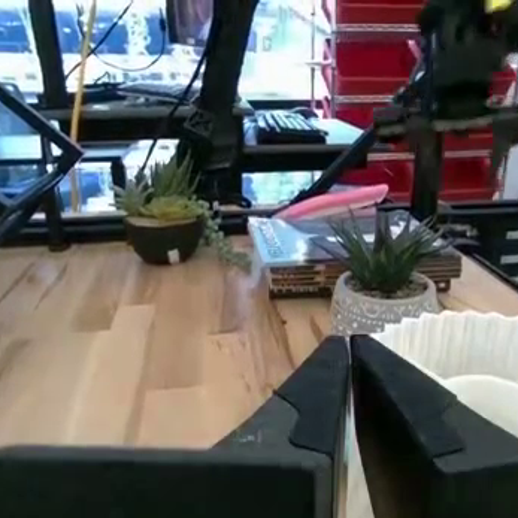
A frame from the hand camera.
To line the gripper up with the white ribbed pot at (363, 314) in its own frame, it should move 2 in to the right and 5 in down.
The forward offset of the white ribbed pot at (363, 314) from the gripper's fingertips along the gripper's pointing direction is 11 in.
